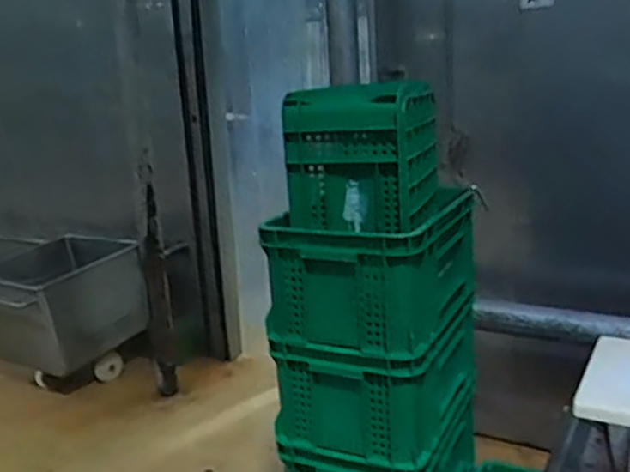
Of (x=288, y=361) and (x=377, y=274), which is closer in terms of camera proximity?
(x=377, y=274)

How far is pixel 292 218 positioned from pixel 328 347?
30.7 cm

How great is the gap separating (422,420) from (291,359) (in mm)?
318

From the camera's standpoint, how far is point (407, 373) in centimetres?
137.1

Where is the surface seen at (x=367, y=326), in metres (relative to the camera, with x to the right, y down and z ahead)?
(0.111, 0.190, 1.398)

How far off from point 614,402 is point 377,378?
1.548 ft

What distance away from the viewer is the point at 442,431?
1569 mm

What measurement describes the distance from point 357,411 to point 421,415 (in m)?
0.137

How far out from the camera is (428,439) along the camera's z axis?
1.476m

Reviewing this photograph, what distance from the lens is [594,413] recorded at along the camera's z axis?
1.099m

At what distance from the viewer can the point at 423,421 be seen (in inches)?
56.94

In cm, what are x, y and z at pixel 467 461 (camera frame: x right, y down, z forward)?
(41.4, 61.3, 180.8)

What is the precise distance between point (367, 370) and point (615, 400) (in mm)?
493

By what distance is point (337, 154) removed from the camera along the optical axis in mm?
1458

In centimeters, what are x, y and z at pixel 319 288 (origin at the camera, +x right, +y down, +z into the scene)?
(1.0, 11.4, 143.4)

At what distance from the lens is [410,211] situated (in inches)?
56.00

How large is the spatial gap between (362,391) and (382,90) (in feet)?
2.090

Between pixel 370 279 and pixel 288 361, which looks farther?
pixel 288 361

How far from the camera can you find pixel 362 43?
108.42 inches

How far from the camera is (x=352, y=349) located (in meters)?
1.431
